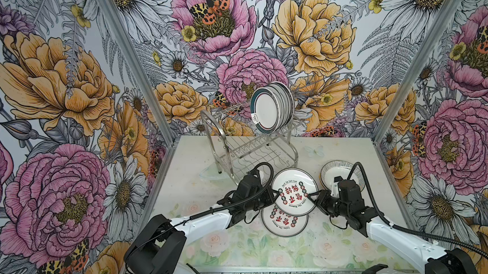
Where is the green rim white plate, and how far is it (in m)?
(268, 111), 0.809 m
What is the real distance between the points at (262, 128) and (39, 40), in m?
0.677
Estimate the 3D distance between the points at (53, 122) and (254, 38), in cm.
71.3
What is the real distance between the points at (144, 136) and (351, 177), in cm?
92.2
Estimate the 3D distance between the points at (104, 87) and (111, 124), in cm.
13.1
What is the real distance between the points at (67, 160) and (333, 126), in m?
1.138
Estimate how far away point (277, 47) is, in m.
0.896
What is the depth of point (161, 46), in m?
0.887
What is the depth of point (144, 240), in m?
0.461
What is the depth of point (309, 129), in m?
1.237
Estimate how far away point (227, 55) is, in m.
0.916
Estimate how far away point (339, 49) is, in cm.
90.3
